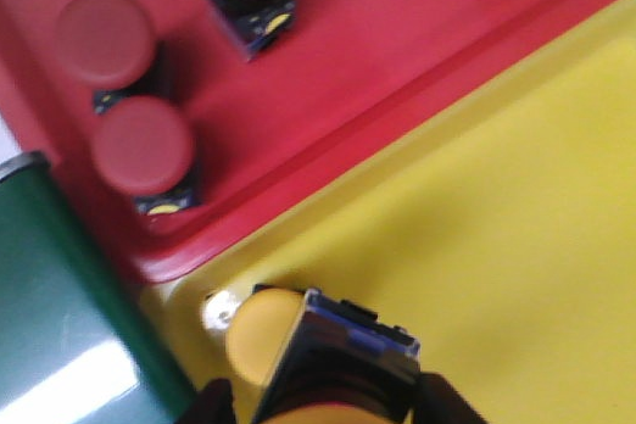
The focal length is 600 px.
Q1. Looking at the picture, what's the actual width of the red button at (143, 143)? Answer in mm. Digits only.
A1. 40

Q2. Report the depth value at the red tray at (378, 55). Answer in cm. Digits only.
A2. 32.1

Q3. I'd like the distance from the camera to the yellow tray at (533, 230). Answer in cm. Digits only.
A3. 32.8

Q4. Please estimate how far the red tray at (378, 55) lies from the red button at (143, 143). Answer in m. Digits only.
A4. 0.146

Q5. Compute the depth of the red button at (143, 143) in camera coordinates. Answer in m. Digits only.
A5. 0.235

